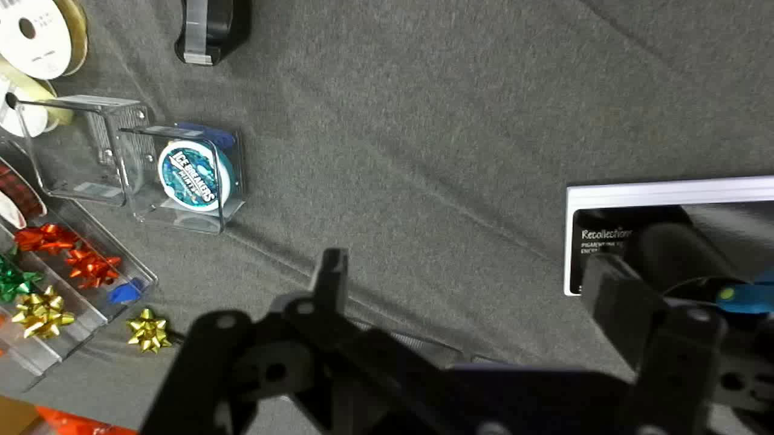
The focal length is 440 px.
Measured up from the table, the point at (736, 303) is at 5.4 inches.
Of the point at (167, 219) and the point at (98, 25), the point at (98, 25) is lower.
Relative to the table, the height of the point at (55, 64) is 0.8 inches.
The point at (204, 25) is 2.2 inches above the table.
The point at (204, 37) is 2.3 inches above the table.
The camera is 17.0 inches above the table.
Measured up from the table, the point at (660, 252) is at 3.0 inches.
